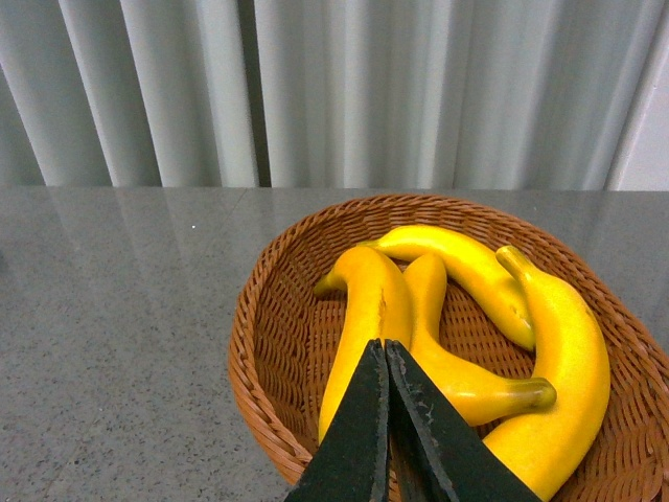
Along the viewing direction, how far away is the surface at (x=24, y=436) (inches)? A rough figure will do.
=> 11in
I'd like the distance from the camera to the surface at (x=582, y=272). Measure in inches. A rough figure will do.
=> 12in
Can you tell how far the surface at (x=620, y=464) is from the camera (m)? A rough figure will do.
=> 0.20m
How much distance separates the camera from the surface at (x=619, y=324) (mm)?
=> 264mm
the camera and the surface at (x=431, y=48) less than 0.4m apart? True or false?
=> false
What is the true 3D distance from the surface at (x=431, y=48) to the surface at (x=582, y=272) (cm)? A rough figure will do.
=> 38cm
